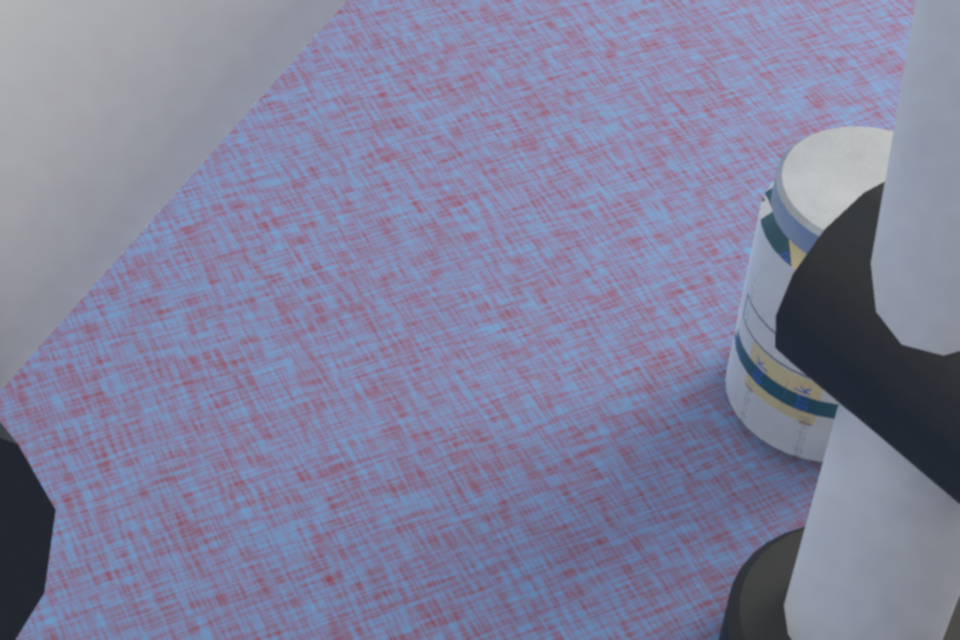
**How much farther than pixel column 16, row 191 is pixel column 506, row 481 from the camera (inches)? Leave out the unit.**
20.1

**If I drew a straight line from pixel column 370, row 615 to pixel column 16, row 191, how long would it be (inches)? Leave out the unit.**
18.8

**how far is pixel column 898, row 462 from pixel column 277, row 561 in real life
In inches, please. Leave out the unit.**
10.1

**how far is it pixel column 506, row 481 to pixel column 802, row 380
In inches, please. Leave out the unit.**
4.8

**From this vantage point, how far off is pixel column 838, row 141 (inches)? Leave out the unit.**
28.4

